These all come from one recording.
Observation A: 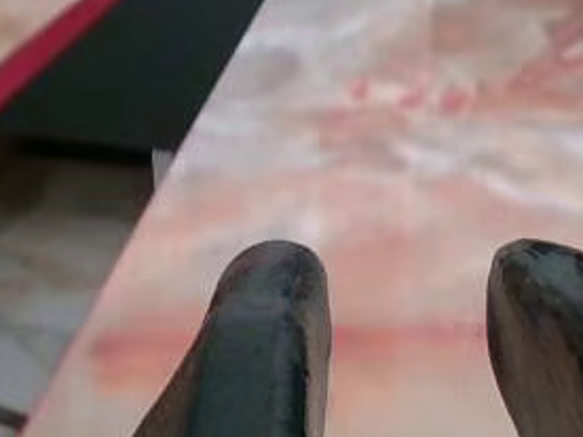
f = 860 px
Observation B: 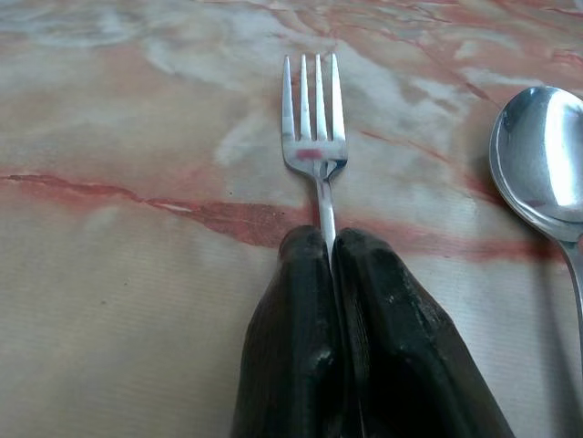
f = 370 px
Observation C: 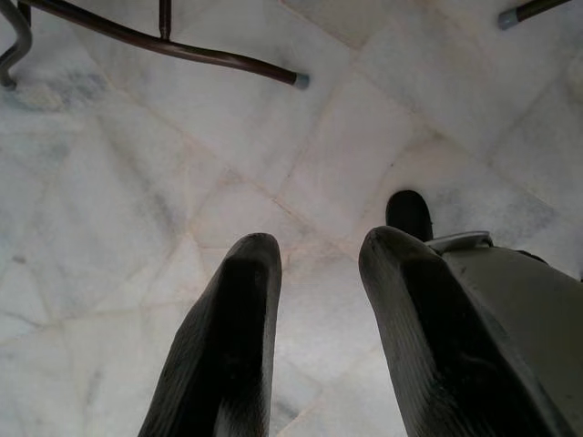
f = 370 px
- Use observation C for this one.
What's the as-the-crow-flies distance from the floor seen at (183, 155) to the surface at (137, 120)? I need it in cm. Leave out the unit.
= 11.8
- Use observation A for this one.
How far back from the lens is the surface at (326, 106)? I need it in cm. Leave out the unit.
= 33.7
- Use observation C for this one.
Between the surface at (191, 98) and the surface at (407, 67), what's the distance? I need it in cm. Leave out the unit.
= 39.1
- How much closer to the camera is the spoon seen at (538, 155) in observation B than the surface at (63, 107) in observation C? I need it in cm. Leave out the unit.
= 63.5
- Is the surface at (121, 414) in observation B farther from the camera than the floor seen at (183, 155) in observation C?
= No.
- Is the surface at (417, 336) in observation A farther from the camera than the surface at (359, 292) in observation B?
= Yes.
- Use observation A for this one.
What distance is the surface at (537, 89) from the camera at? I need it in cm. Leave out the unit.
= 35.8
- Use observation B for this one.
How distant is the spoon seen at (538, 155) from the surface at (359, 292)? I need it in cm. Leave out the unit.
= 9.3
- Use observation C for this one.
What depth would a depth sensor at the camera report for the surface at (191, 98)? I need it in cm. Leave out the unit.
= 69.6
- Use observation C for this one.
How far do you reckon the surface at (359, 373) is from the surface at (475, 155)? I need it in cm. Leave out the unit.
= 42.8
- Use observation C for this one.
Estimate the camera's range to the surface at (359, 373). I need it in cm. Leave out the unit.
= 66.3
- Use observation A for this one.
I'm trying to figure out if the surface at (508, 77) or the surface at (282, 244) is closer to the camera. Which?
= surface at (282, 244)
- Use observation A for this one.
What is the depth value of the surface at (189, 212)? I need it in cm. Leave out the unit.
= 26.4
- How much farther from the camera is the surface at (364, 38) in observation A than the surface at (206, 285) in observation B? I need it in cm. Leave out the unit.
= 30.9
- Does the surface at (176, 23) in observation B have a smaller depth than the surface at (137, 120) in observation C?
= Yes.
